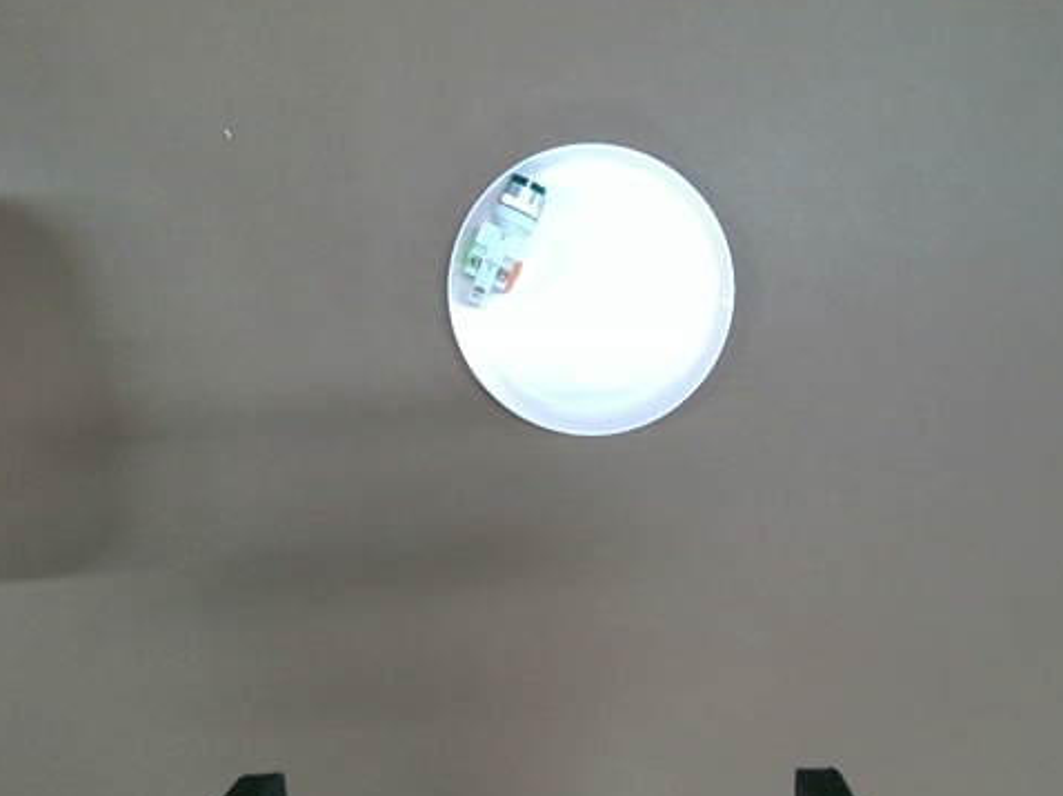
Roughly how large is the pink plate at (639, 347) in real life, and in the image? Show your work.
Physical size ≈ 18.5 cm
Edge pixels: (570, 434), (611, 146)
Size in pixels = √((611 − 570)² + (434 − 146)²) = 291 px
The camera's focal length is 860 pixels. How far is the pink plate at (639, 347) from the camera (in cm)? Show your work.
Depth = focal length × physical size / size in pixels = 860 × 18.5 / 291 = 54.7 cm
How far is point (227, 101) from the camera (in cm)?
54.0
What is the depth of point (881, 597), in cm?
61.9
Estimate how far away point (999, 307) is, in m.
0.575
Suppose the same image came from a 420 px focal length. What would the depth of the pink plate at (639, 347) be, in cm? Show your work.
Depth = focal length × physical size / size in pixels = 420 × 18.5 / 291 = 26.7 cm
